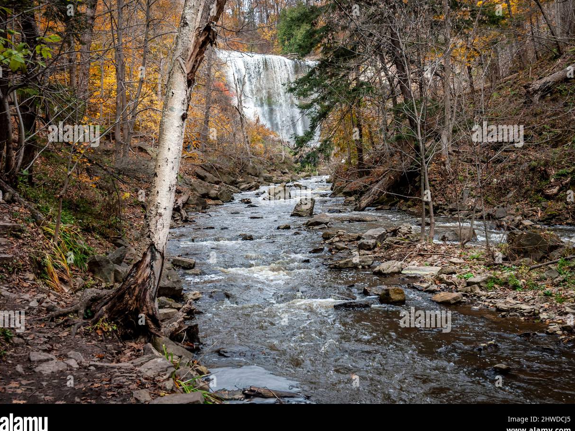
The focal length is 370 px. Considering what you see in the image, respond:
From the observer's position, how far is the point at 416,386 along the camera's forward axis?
4349 millimetres

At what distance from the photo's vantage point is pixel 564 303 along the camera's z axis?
6269 mm

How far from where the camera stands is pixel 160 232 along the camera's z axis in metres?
4.41

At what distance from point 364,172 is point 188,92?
18661 mm

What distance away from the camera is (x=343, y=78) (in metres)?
16.3

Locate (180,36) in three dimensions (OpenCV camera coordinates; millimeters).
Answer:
(-1297, -2167, 4462)

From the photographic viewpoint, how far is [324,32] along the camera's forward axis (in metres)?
16.8

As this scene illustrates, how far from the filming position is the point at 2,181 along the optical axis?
7203 mm

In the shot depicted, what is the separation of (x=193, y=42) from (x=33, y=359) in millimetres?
3879

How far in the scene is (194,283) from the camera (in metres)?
8.33

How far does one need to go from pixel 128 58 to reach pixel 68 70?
3.34 metres

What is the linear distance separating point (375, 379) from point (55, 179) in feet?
27.2

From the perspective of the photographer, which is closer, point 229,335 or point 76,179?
point 229,335

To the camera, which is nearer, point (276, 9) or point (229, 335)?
point (229, 335)

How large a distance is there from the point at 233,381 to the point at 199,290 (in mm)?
3632

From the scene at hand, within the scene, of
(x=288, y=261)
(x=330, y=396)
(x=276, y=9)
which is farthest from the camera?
(x=288, y=261)

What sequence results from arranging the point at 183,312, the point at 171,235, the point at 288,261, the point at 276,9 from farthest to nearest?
the point at 171,235
the point at 288,261
the point at 276,9
the point at 183,312

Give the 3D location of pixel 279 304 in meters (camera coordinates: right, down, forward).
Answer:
(-0.16, 1.76, 7.25)

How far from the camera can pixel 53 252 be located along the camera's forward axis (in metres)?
6.04

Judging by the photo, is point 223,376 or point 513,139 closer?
point 223,376

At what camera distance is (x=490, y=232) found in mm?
11350

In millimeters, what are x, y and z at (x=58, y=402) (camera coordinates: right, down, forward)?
(-1872, 1527, 2974)

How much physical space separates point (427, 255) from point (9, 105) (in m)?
9.94
